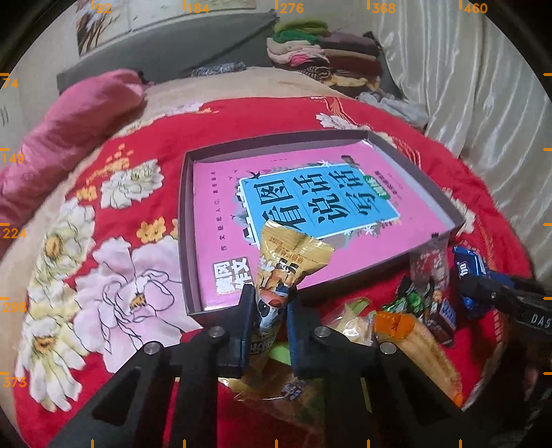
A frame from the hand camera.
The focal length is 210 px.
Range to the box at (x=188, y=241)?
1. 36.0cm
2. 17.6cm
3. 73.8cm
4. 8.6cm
2. 17.6cm
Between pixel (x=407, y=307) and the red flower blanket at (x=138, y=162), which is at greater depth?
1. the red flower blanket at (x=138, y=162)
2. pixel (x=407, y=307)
1. the red flower blanket at (x=138, y=162)
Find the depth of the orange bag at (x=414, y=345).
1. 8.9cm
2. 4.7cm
1. 8.9cm
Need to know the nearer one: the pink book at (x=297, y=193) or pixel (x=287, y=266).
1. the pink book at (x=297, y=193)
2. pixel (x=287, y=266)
2. pixel (x=287, y=266)
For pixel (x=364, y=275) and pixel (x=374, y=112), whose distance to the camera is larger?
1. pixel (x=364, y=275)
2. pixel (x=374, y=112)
2. pixel (x=374, y=112)
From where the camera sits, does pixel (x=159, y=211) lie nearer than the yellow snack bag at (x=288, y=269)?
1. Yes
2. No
2. No
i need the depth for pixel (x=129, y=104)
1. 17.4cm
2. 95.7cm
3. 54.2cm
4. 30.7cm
3. 54.2cm
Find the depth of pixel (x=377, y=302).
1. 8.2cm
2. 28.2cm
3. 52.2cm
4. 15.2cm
4. 15.2cm
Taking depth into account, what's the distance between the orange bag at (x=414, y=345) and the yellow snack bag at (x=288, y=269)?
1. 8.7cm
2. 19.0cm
1. 8.7cm
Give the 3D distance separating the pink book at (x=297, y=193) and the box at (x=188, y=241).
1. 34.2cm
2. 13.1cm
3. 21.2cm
2. 13.1cm
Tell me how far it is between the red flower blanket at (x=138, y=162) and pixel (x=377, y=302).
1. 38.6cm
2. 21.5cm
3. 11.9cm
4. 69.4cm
1. 38.6cm
